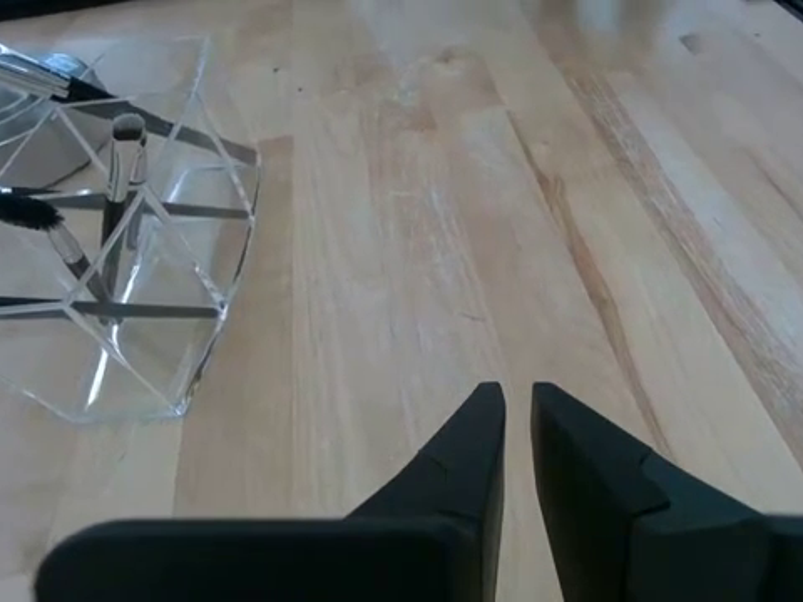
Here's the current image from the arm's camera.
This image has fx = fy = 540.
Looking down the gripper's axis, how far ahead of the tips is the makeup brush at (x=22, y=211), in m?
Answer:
Approx. 0.038 m.
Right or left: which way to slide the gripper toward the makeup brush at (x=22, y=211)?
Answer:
Left.
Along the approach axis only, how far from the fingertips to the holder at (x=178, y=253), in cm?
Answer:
Approx. 19.0 cm.
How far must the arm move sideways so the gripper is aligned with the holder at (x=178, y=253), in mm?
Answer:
Left by 165 mm.
